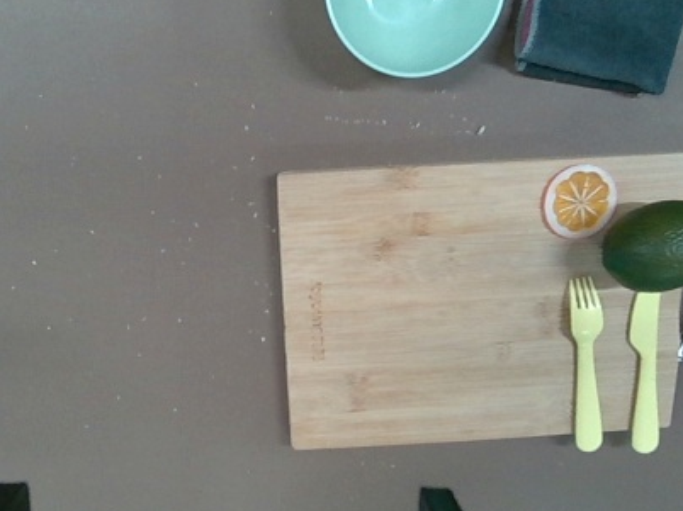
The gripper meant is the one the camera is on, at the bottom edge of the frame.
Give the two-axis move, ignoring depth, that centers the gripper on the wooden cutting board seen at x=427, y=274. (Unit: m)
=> Right 0.135 metres, up 0.010 metres
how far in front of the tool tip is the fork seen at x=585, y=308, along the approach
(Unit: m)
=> ~0.352 metres
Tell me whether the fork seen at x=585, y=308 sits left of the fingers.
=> No
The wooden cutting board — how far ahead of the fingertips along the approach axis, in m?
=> ~0.359 metres
